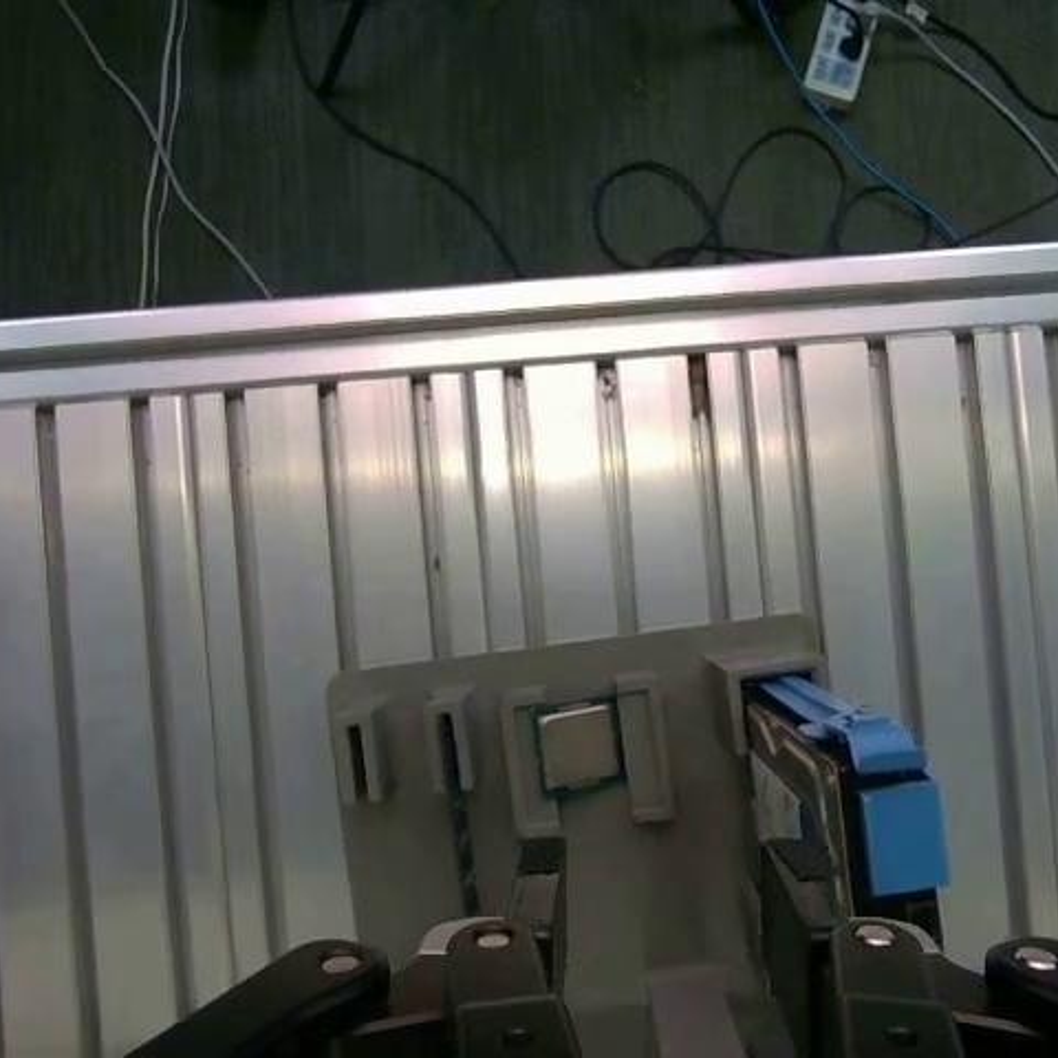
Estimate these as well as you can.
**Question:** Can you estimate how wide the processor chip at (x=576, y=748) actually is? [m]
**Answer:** 0.032 m

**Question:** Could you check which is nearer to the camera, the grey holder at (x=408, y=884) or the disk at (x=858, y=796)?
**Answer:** The disk

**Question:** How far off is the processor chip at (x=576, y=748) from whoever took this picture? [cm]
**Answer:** 35.7 cm

